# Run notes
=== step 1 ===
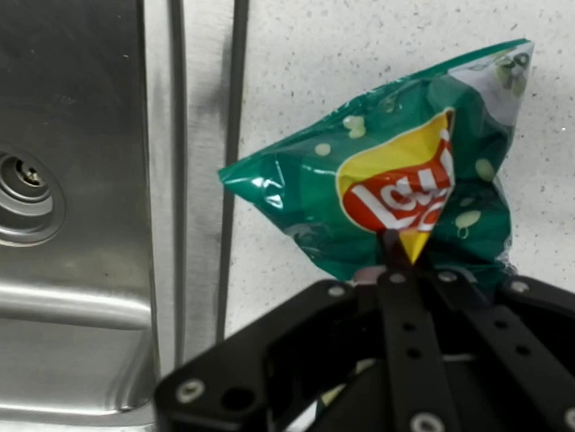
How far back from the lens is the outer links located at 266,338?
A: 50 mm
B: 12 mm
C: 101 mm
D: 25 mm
C
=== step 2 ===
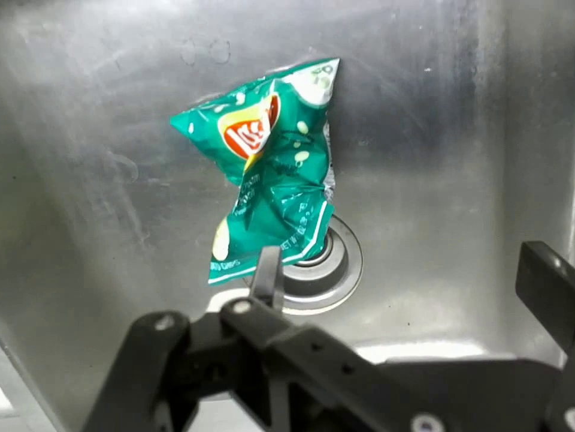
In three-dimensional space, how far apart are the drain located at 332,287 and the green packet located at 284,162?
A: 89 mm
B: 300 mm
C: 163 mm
C
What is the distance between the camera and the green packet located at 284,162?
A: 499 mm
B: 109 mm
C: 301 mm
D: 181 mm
C
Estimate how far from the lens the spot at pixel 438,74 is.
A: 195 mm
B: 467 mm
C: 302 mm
C
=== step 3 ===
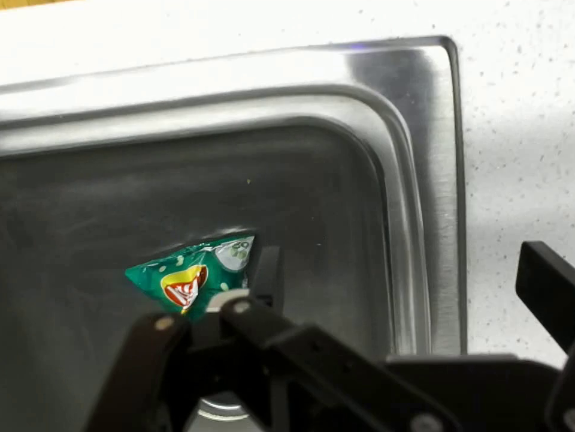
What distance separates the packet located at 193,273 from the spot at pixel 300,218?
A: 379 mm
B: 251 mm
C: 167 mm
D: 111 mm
D
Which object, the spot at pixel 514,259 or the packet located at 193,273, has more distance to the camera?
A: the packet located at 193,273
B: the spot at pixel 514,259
A
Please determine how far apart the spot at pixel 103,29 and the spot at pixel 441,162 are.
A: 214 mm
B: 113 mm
A
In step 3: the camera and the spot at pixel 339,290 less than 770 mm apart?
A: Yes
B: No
A
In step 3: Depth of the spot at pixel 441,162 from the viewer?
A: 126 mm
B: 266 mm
B
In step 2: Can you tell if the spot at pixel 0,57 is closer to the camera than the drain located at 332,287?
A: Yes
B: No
A
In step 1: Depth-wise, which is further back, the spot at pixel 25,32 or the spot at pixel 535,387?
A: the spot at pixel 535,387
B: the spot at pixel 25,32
B
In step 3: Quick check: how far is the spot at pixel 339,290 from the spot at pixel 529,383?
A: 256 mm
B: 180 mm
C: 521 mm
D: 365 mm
D
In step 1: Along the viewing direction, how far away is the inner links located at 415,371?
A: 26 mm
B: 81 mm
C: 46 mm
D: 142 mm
B
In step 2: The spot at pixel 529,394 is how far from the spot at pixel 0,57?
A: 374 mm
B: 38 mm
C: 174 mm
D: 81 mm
A
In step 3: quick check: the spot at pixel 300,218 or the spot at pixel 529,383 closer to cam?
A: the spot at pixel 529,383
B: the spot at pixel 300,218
A
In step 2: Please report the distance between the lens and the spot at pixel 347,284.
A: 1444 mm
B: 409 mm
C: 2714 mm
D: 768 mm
B
